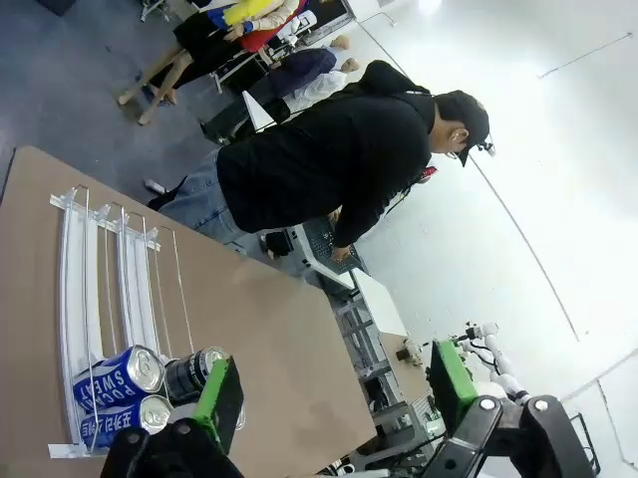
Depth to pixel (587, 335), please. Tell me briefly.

Approximately 3.75 meters.

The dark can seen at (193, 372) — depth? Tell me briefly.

0.41 meters or so.

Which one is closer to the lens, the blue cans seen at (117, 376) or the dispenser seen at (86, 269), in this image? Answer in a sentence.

The blue cans are the nearer one.

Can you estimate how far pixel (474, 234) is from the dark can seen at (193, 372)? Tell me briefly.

5.02 meters or so.

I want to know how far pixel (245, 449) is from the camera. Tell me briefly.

Maybe 0.59 meters.

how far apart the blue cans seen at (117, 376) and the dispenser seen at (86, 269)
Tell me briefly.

Best guess: 0.23 meters.

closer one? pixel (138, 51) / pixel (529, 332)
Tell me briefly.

pixel (138, 51)

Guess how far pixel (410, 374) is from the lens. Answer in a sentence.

I'd estimate 2.98 meters.

